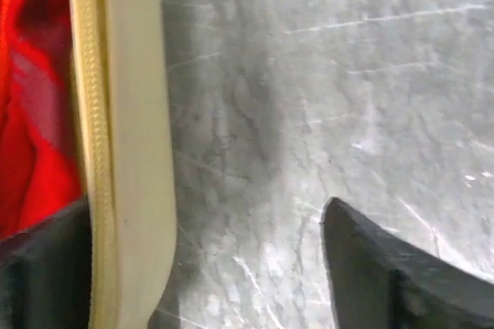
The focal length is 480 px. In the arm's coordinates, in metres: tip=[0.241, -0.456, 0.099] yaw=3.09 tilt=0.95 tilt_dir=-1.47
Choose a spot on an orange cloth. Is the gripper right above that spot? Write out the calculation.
Orange cloth: at (21, 135)
Spot straight below the gripper: (254, 192)
Offset right in the image ≈ -0.066 m
Offset up in the image ≈ 0.022 m
Image right, in the arm's axes = (cos(yaw), sin(yaw)) = (cos(3.09), sin(3.09)) = (-0.999, 0.052)
Image up, in the arm's axes = (-sin(yaw), cos(yaw)) = (-0.052, -0.999)
Move = offset right × image right + offset up × image up = -0.066 × (-0.999, 0.052) + 0.022 × (-0.052, -0.999) = (0.065, -0.025) m
Goal = tip + move = (0.241, -0.456) + (0.065, -0.025) = (0.306, -0.481) m
Distance to move = √(0.065² + (-0.025)²) = 0.070 m
Lined up (within 0.02 m)? 0.070 ≥ 0.02, so no
